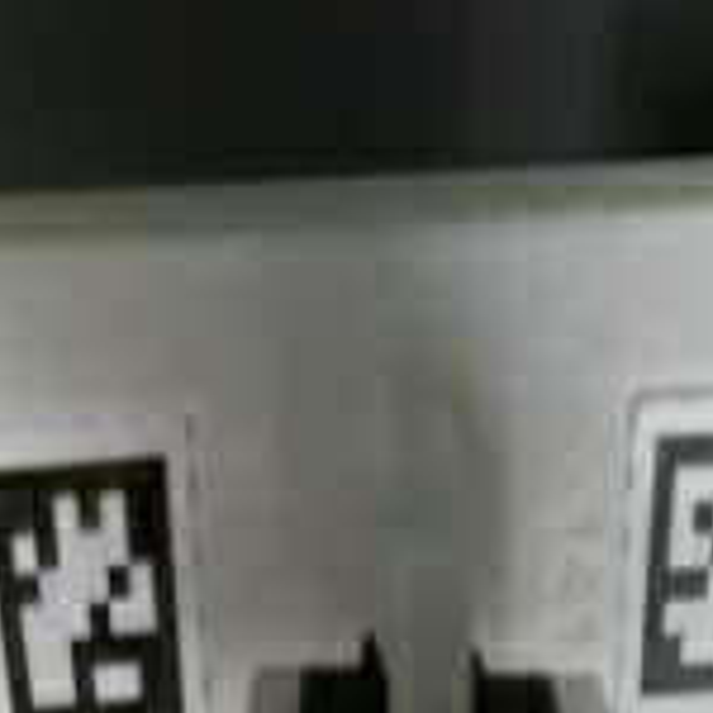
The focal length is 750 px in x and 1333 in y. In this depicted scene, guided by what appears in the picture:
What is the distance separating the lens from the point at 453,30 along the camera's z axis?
0.557ft

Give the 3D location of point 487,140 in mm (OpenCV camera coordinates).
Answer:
(31, -29, 176)

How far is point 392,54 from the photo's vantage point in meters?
0.172

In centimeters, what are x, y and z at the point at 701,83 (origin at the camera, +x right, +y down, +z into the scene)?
(7.9, -3.5, 17.0)

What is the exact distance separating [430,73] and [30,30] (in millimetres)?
93

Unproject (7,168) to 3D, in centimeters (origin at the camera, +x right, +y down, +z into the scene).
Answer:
(-8.5, -2.6, 18.6)

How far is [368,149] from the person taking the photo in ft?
0.587

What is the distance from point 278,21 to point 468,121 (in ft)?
0.151

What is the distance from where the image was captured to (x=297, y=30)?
0.565 feet

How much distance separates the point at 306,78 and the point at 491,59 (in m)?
0.043

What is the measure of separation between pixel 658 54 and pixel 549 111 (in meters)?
0.025

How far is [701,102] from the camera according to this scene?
17.1 cm

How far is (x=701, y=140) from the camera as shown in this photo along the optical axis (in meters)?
0.173

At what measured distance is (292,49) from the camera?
0.569ft

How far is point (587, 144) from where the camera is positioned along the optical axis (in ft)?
0.575

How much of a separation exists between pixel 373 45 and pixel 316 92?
0.049 ft

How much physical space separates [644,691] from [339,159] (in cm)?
9.7

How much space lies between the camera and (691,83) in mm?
170
